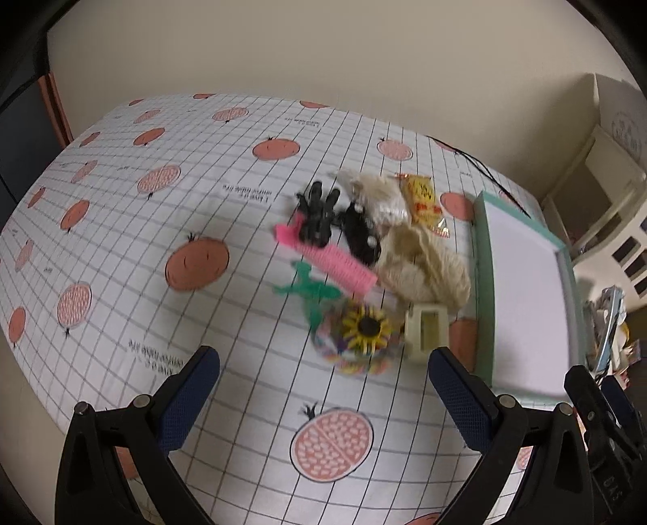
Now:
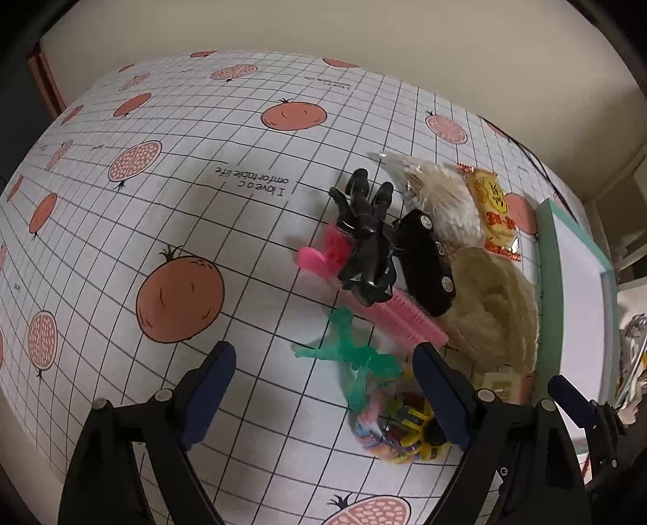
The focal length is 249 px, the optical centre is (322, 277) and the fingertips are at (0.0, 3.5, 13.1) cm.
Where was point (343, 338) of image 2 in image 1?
[305, 279]
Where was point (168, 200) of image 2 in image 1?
[188, 205]
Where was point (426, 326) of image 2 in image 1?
[362, 272]
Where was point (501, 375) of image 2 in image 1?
[427, 307]
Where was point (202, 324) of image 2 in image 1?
[212, 278]
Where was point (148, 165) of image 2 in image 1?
[171, 182]
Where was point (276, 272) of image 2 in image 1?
[263, 246]
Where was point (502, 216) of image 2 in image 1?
[428, 205]
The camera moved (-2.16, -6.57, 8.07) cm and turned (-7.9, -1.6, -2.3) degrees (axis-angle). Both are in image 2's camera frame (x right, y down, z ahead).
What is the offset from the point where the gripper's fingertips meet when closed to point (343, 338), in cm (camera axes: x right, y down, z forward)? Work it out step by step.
Match in image 1: (305, 279)
Lens distortion: small
With the camera's turn undone = (305, 279) rotated by (7.9, 1.6, 2.3) degrees = (312, 244)
Disparity in y = 244 - 338 = -94 px
Pixels from centre = 244 - 277 = -33 px
Depth = (focal length · move down - pixels from centre · move ahead) / disparity = (249 · (-6.57) - (-33) · 8.07) / (-94) = (-1635.93 - (-266.31)) / (-94) = -1369.62 / (-94) = 14.6 cm
Right of the camera = (x - centre x) · depth / focal length = (343 - 322) · 14.6 / 249 = 1.2 cm
Down from the camera = (y - centre y) · depth / focal length = (338 - 277) · 14.6 / 249 = 3.6 cm
Offset = (right, down, depth) - fingertips = (1.2, 3.6, 14.6) - (0.0, 3.5, 13.1) = (1.2, 0.1, 1.5) cm
Is that point where the fingertips would close? maybe
